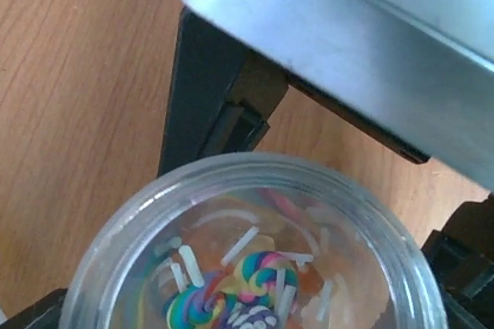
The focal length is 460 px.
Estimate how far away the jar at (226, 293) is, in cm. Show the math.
Actual size ~ 6.8 cm
Endpoints: (67, 293), (440, 293)
Size in pixels = 440 - 67 = 373 px
Distance = focal length * actual size / size in pixels = 460 * 6.8 / 373 = 8.4 cm
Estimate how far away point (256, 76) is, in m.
0.111
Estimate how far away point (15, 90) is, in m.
0.228
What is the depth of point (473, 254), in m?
0.105
